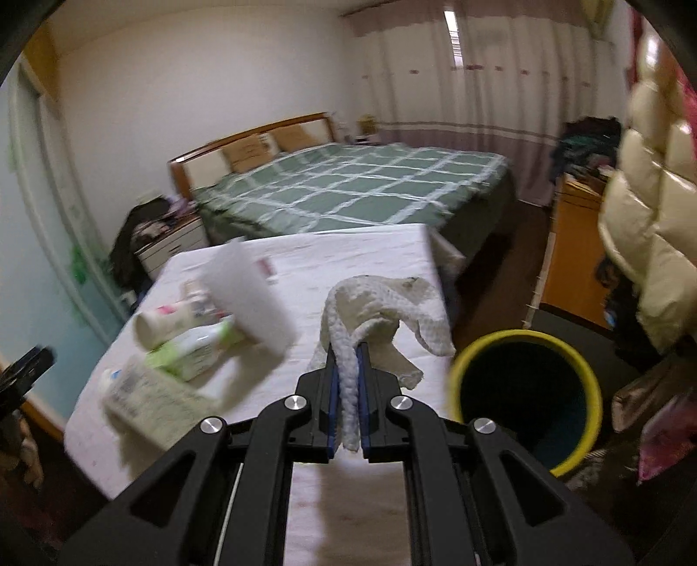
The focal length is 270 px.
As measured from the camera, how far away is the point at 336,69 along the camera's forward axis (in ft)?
8.506

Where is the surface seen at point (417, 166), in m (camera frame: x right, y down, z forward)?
(0.481, -0.796, 1.625)

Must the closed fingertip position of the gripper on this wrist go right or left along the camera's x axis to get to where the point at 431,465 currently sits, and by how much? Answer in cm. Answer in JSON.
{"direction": "right", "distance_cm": 1.9}

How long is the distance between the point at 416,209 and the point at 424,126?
2380 mm

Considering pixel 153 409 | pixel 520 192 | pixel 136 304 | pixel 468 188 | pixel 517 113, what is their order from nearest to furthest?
pixel 153 409, pixel 468 188, pixel 136 304, pixel 517 113, pixel 520 192

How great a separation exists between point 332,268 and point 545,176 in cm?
273.0

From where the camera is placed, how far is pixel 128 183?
1.626 meters

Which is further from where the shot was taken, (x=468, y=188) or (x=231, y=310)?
(x=468, y=188)

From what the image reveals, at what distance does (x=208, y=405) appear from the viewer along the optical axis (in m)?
0.248

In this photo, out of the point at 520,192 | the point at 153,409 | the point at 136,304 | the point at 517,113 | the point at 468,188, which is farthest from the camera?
the point at 520,192

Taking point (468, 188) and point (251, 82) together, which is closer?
point (468, 188)

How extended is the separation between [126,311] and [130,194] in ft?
3.327

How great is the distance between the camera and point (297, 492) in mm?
188

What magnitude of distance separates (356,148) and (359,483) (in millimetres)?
2714

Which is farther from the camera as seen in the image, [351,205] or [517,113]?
[517,113]

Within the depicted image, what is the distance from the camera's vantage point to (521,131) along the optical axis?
192.9cm

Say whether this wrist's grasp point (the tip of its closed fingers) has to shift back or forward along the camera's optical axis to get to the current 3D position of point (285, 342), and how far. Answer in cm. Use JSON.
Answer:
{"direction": "forward", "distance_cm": 20.0}

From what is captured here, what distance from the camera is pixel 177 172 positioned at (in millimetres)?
1875

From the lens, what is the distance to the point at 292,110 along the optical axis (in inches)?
98.64

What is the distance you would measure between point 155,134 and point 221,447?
267.8 cm

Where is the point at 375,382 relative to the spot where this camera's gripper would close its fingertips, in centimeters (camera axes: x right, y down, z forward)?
(0.9, -0.3, -4.1)

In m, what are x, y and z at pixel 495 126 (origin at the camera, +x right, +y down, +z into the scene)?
(1.556, -1.642, 2.101)

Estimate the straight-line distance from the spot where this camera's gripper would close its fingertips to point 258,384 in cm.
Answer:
21.6

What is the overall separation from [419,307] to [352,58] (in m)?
3.935

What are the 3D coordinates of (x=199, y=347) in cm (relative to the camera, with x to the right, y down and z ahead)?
(-18.8, 8.1, 30.2)

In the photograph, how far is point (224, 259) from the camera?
0.283 meters

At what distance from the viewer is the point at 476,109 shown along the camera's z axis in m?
2.130
